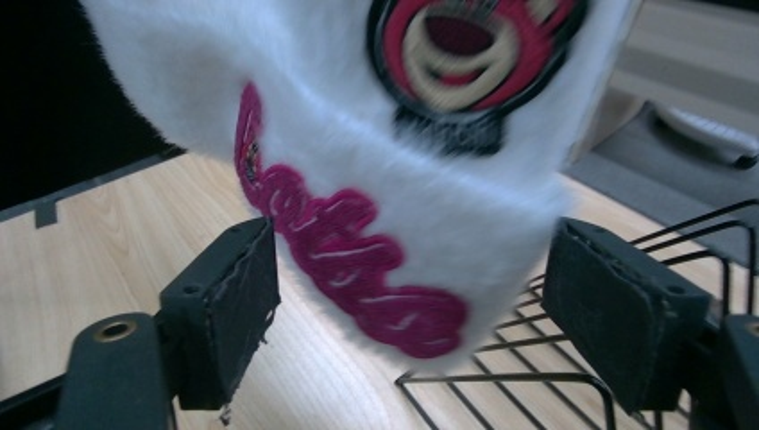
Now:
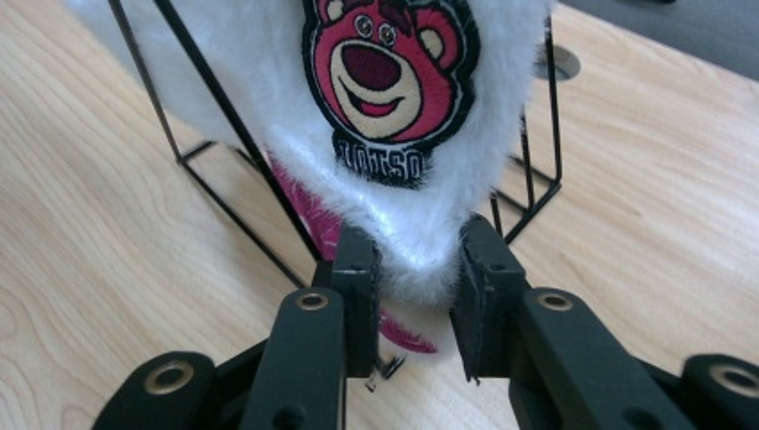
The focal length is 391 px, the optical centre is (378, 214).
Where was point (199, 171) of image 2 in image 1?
[415, 396]
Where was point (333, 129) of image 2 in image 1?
moved
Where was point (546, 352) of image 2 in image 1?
on the gripper
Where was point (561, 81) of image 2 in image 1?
hidden
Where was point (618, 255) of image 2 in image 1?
out of view
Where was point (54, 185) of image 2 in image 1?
[298, 392]
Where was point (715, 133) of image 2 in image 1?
out of view
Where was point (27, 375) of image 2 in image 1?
out of view
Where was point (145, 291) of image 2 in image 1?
out of view
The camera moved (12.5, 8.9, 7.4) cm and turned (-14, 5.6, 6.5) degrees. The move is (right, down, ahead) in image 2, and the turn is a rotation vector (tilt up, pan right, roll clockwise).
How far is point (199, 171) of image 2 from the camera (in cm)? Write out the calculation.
Match in image 1: (415, 396)
Lens distortion: small
Corrected for the turn = (415, 396) rotated by (14, -5.6, -6.5) degrees = (389, 286)
Parallax in x = 389 - 199 = 190 px
Pixels from centre = 389 - 378 = 11 px
Depth = (focal length * move right - pixels from centre * move ahead) / parallax = (391 * 12.5 - 11 * 7.4) / 190 = (4887.5 - 81.4) / 190 = 4806.1 / 190 = 25.3 cm
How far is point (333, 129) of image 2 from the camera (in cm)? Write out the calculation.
Match in image 1: it moved, so can't triangulate
Depth by eye ≈ 9.5 cm
